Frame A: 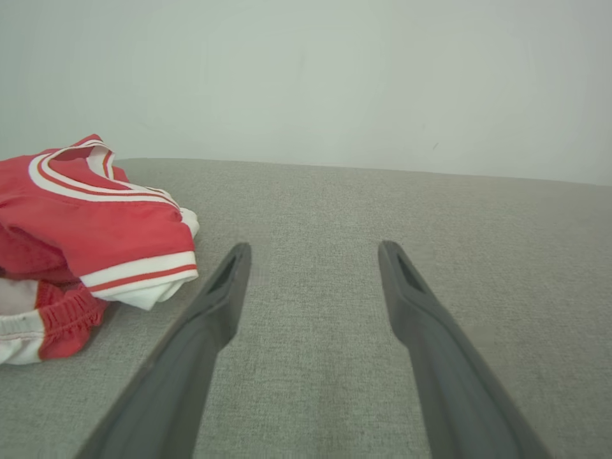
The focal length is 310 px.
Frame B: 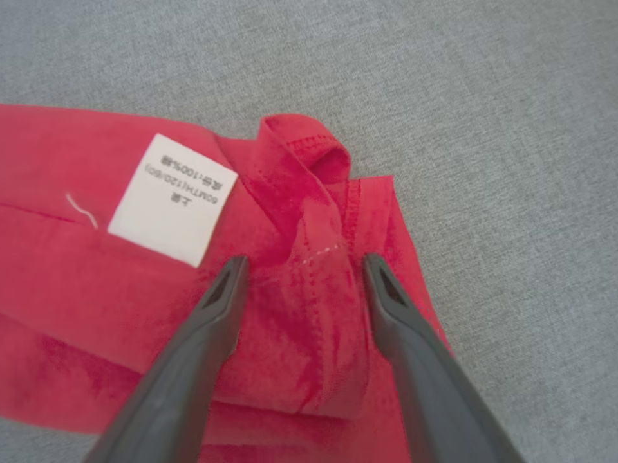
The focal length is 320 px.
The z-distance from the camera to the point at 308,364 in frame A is 7 inches.
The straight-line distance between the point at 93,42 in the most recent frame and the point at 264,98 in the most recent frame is 4 inches.
